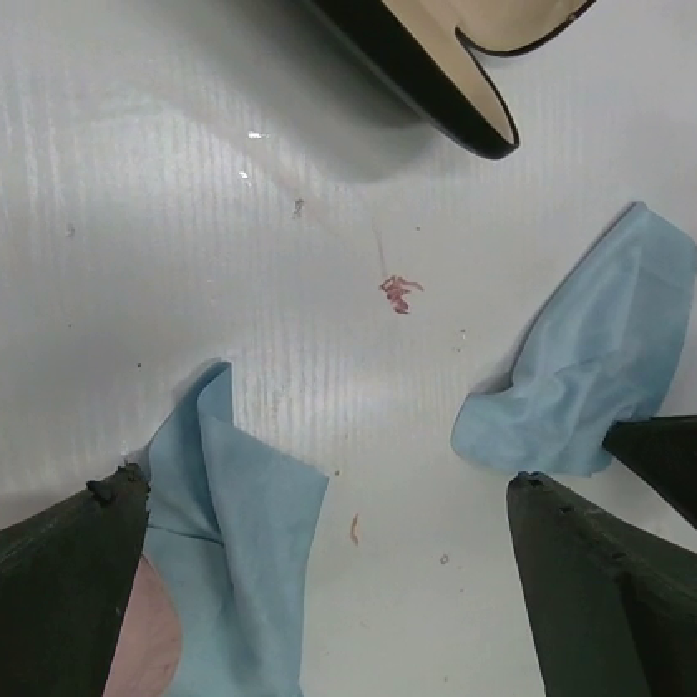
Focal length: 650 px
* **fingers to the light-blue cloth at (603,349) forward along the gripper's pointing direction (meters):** 0.133
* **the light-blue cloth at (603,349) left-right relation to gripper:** right
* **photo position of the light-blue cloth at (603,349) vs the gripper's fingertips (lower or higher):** higher
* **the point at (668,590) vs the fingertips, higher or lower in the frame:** lower
